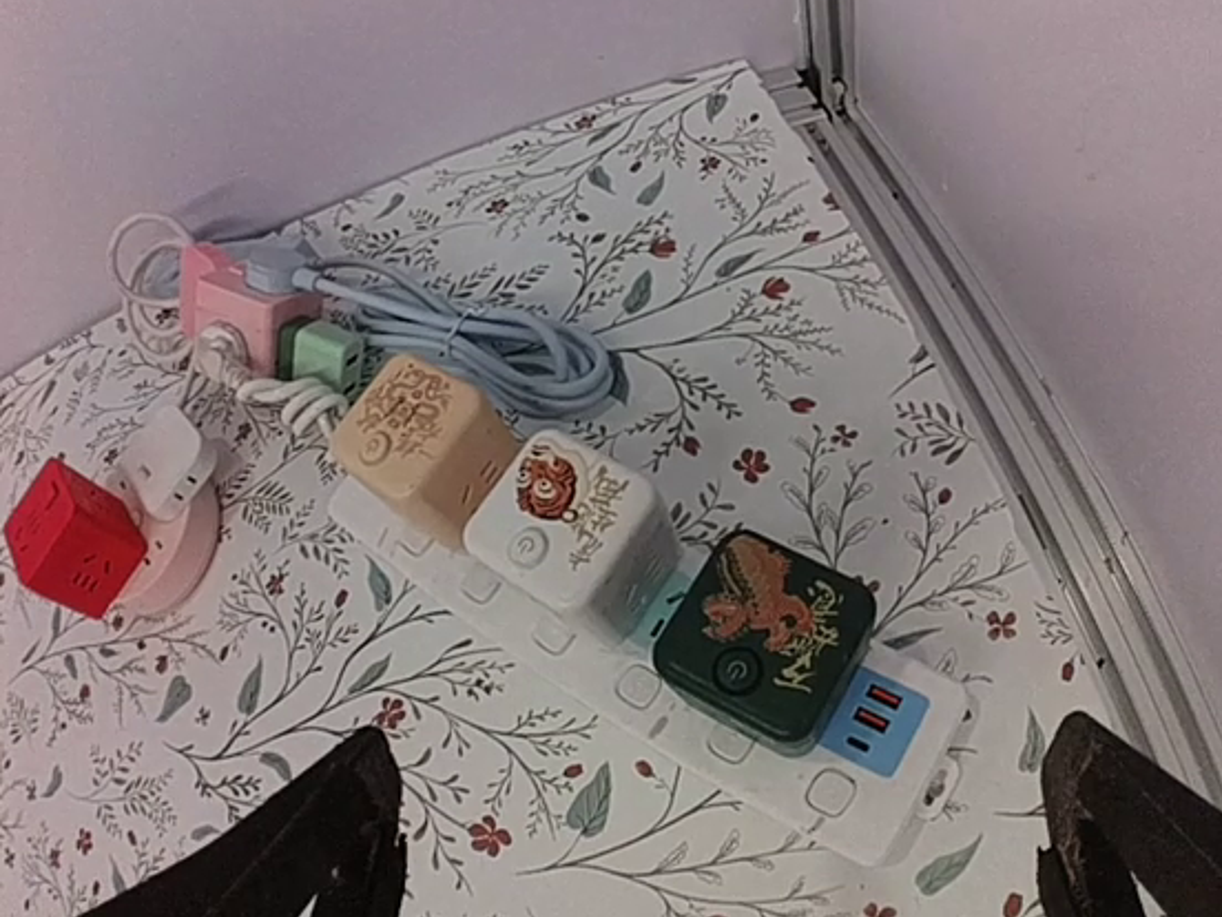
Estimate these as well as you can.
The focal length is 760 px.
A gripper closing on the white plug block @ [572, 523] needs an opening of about 7.1 centimetres.
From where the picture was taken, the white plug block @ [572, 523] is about 25.1 centimetres away.
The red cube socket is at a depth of 29.5 centimetres.
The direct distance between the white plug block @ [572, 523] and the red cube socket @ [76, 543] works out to 29.4 centimetres.
